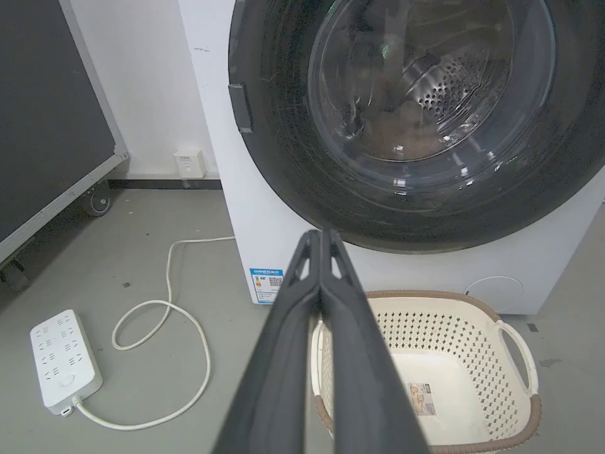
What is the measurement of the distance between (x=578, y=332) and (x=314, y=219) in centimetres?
61.8

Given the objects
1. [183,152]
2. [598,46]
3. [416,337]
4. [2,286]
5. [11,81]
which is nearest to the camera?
[598,46]

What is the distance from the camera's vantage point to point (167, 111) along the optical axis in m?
1.061

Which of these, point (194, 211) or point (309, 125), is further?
point (194, 211)

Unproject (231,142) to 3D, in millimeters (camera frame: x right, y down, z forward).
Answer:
(-106, -126, 468)

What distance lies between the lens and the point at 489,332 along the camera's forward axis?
19.17 inches

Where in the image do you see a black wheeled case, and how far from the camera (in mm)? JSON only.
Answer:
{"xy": [5, 113], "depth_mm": 743}

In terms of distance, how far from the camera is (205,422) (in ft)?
1.819

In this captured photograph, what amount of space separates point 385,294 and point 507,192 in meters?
0.255

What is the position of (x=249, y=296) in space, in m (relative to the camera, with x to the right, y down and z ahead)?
(-0.127, 0.170, 0.767)

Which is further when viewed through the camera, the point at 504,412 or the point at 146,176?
the point at 146,176

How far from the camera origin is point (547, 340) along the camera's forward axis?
0.594 metres

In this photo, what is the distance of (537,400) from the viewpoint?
369mm

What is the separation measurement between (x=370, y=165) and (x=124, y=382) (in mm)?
633

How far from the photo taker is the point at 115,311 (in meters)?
0.782

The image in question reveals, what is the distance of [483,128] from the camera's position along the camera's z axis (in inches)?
16.76

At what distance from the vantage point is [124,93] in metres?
1.043

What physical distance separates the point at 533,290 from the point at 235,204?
0.590 m
